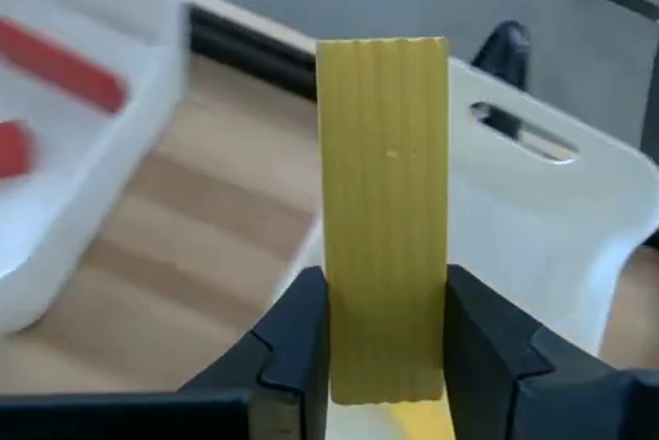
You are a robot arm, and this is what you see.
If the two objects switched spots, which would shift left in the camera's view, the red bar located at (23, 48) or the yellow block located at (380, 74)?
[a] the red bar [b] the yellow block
[b]
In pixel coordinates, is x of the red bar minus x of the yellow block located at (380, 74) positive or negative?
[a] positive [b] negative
[b]
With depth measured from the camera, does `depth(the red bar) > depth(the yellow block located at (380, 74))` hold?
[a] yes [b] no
[a]
